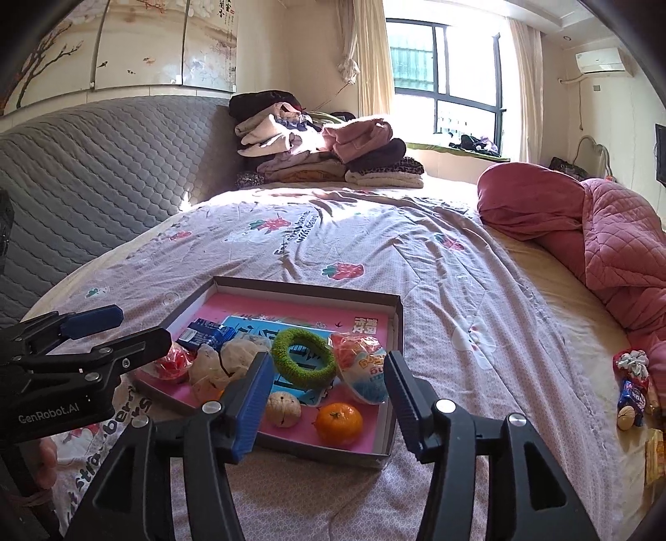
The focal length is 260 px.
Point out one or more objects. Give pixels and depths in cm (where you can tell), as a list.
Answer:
- green ring [303,362]
- egg-shaped toy [364,371]: 21.3 cm
- pale round nut [283,409]: 19.8 cm

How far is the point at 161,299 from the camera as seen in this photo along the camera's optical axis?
371mm

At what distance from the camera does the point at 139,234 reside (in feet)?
2.397

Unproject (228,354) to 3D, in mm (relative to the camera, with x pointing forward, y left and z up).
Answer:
(222, 95, -59)

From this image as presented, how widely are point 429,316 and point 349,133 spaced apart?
3.478 ft

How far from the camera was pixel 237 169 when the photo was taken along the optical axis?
4.112 ft

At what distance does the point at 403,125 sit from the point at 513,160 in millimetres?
1422

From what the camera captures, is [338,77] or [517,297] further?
[338,77]

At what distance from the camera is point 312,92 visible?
211.6 centimetres

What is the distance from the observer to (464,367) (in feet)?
0.837

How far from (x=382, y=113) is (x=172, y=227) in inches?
89.94

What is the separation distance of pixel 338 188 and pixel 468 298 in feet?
2.361

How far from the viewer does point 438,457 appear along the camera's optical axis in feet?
0.197

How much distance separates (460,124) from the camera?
2.480 m

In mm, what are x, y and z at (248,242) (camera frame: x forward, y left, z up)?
(559, 187, 111)

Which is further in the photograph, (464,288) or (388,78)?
(388,78)

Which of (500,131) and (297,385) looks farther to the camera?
(500,131)

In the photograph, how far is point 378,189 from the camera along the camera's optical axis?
1.042 metres
